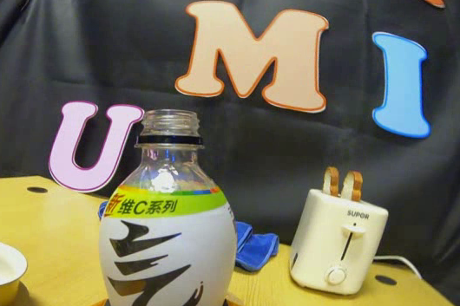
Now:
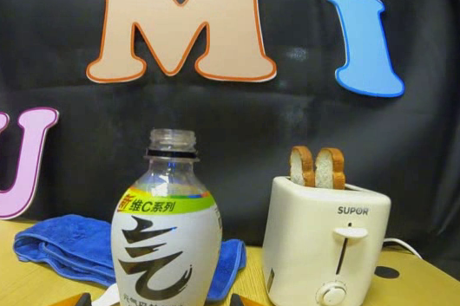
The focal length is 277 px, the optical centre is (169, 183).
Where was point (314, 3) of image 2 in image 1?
[366, 48]
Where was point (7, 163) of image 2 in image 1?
[90, 146]
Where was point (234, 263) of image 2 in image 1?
[268, 250]
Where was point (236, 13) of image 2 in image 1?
[300, 52]
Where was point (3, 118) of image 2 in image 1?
[92, 108]
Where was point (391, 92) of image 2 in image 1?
[418, 133]
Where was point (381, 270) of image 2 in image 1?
[382, 277]
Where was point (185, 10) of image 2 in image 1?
[260, 45]
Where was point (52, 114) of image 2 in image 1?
[138, 112]
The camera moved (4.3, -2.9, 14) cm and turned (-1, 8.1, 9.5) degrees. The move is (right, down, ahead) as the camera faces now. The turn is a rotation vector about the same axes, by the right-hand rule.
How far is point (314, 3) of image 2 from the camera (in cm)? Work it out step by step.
Match in image 1: (366, 48)
Lens distortion: too large to triangulate
Depth by eye ~ 43.0 cm
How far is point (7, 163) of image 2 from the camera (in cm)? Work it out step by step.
Match in image 1: (90, 146)
Lens distortion: too large to triangulate
Depth by eye ~ 61.9 cm
